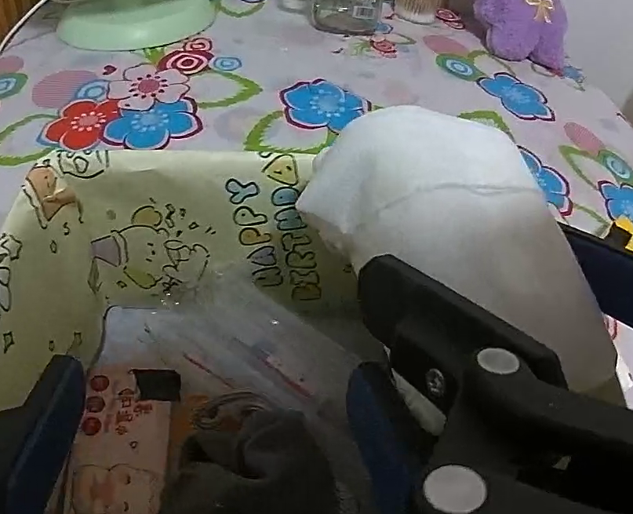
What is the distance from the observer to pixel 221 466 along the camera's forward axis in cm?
11.5

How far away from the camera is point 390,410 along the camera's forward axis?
0.270ft

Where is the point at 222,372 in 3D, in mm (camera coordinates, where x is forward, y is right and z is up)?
(159, -31, -40)

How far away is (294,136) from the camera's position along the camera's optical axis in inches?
13.49

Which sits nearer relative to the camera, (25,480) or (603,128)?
(25,480)

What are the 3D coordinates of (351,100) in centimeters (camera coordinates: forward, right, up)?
(38.7, 3.3, 12.9)

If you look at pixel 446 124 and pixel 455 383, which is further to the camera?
pixel 446 124

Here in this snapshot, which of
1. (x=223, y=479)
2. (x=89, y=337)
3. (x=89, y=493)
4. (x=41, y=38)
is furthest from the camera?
(x=41, y=38)

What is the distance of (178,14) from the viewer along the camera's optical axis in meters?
0.428

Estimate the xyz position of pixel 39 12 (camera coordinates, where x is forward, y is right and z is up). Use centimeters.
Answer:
(46.1, -32.4, 30.2)

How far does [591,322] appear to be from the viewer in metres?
0.111

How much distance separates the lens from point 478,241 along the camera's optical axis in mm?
108

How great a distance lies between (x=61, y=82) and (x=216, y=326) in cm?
32.1

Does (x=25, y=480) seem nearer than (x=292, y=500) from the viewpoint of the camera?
Yes

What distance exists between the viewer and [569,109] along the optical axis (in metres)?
0.459

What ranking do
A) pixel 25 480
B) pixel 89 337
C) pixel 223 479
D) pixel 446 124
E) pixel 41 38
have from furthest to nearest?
pixel 41 38, pixel 89 337, pixel 446 124, pixel 223 479, pixel 25 480

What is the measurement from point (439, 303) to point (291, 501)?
0.062m

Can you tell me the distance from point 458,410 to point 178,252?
143 mm

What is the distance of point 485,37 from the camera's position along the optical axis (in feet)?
1.748

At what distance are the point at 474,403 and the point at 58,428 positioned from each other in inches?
2.94

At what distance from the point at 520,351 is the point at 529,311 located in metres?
0.035

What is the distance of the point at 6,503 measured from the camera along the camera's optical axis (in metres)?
0.056

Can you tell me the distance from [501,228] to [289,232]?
0.093 m
